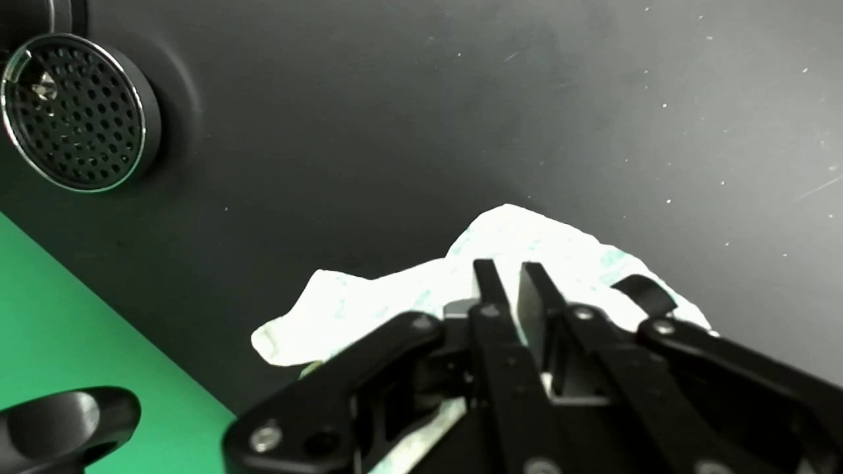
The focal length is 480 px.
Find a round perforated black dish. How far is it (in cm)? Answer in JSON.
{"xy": [80, 118], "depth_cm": 28.9}
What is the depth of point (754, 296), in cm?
30.4
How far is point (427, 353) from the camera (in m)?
0.115
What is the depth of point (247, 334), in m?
0.354
